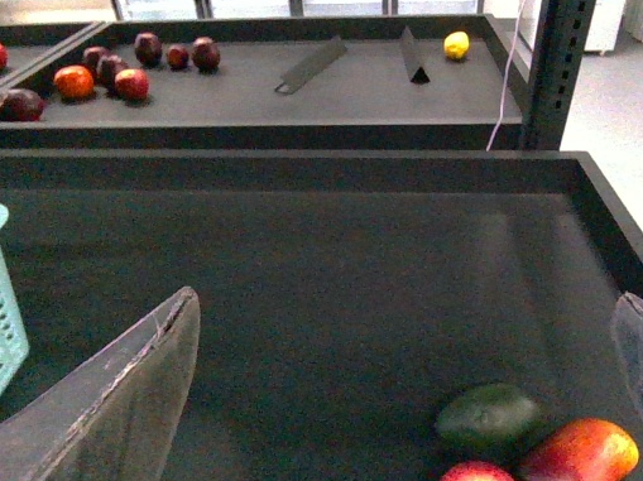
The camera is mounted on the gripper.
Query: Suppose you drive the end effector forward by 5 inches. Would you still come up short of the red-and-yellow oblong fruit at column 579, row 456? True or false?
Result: True.
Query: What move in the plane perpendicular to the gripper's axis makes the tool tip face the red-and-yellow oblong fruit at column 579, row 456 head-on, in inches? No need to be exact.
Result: right: 7 and down: 13
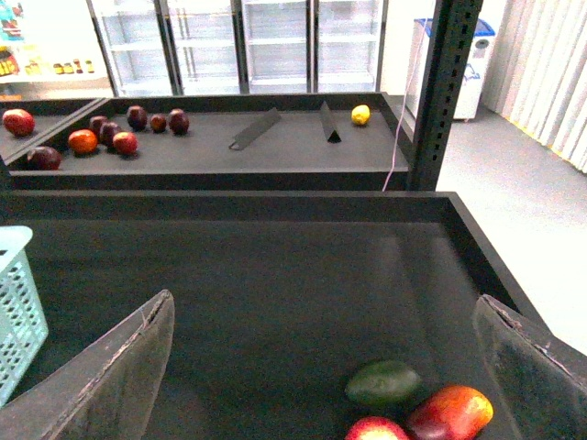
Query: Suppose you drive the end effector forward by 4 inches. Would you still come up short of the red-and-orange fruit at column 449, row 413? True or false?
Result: True.
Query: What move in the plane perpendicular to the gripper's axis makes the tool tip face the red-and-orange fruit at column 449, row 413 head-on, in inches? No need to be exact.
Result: right: 7 and down: 13
